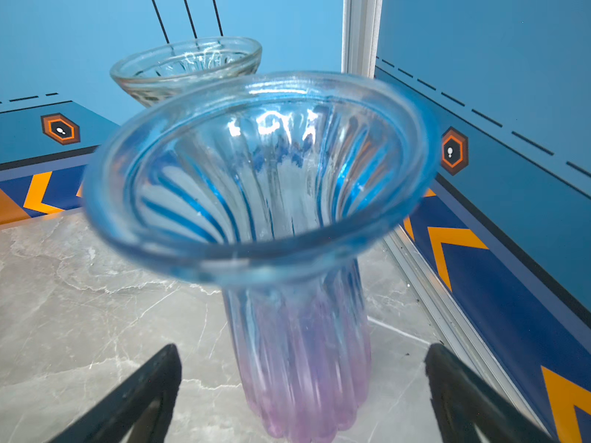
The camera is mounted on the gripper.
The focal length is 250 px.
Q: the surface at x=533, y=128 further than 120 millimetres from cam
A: Yes.
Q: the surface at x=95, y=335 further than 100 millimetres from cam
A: Yes.
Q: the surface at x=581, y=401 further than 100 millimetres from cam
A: Yes.
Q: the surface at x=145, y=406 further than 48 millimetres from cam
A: Yes.
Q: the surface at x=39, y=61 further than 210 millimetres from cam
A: Yes.
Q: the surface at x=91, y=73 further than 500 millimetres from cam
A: No.
